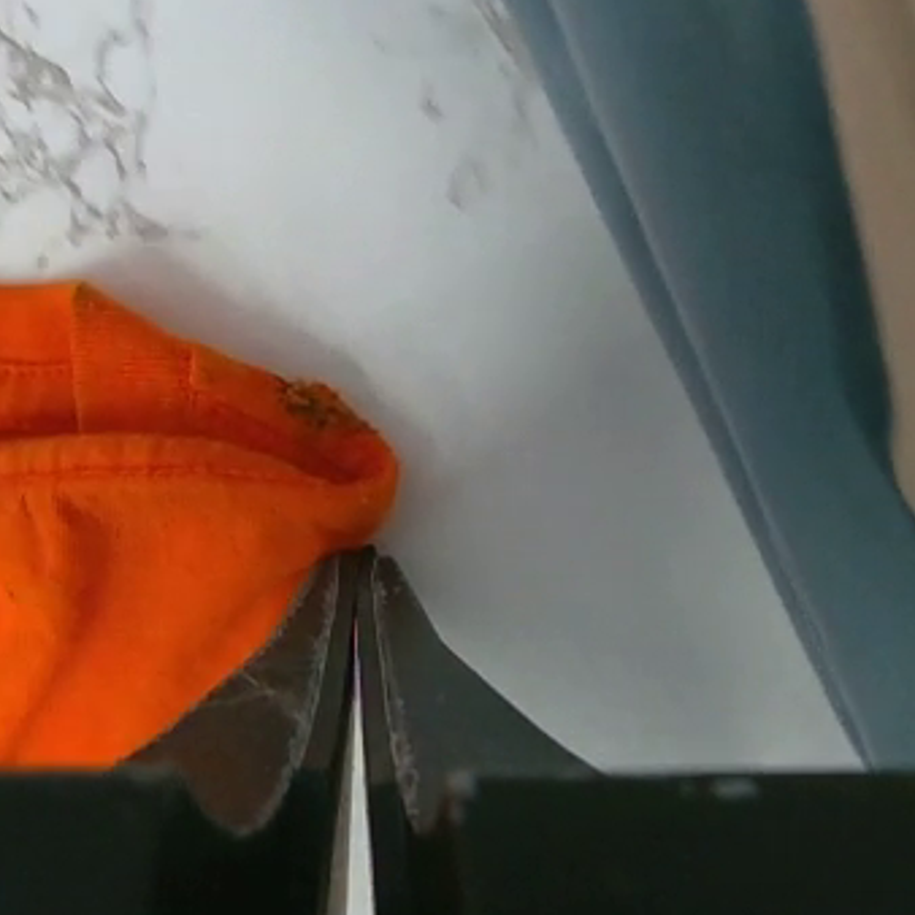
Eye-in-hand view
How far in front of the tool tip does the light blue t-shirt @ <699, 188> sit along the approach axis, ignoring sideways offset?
0.2 inches.

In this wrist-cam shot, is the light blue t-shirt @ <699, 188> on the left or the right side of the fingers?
Right.

